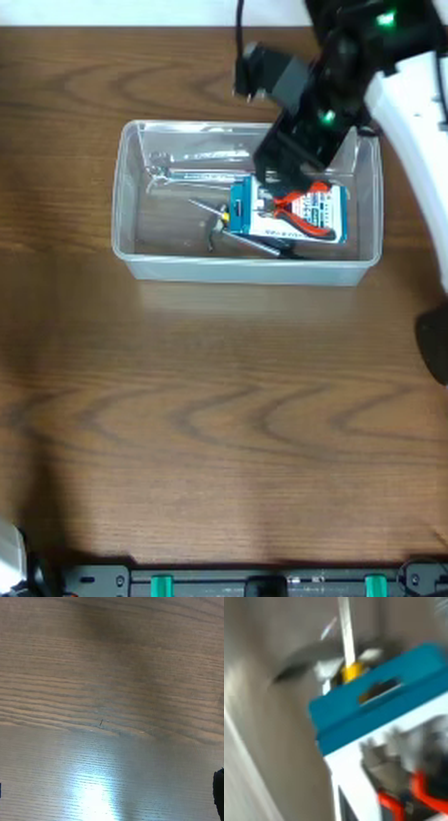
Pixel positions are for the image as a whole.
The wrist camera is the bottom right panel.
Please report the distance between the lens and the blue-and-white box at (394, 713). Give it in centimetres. 21.7 cm
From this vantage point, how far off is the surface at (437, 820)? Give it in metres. 0.216 m
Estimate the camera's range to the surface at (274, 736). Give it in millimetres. 278 mm
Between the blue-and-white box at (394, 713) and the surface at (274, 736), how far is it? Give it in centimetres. 8.9 cm
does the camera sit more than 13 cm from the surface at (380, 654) Yes
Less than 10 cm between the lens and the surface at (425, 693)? No
